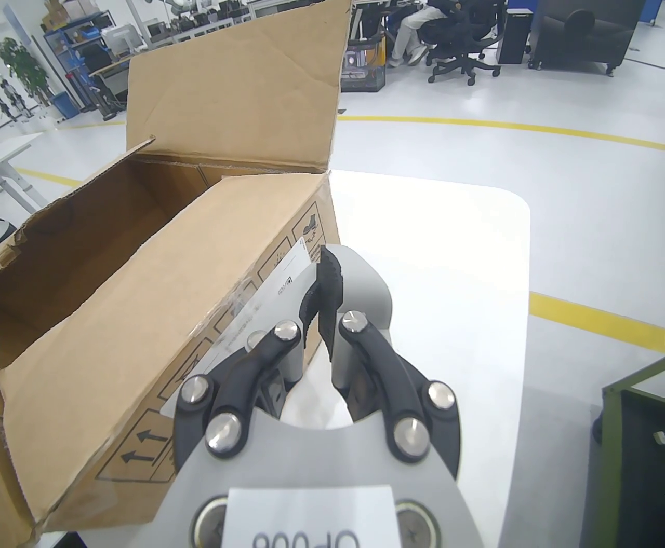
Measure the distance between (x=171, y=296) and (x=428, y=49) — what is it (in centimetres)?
375.9

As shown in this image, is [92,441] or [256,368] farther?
[92,441]

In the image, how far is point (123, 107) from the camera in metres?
4.067

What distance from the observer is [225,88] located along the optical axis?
0.226m

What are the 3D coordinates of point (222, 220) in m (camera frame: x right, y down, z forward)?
(-0.072, -0.035, 0.184)

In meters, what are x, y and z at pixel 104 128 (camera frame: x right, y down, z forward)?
(-3.320, -2.175, 3.684)

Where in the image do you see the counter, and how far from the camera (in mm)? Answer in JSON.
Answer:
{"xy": [441, 250], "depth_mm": 315}

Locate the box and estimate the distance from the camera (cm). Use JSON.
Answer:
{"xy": [157, 291], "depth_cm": 14.6}

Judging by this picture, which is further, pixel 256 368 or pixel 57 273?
pixel 57 273

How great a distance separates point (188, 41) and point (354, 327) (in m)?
0.333

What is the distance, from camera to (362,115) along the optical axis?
2.124 m

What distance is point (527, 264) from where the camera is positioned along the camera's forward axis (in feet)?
0.918

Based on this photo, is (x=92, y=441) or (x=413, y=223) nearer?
(x=92, y=441)

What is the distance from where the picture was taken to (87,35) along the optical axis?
12.478 ft

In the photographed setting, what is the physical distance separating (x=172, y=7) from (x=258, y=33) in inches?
241.22

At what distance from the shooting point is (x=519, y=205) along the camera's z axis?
337mm

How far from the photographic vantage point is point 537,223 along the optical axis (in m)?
1.072

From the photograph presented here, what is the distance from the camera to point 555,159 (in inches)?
52.07

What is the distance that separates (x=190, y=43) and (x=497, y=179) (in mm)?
1551
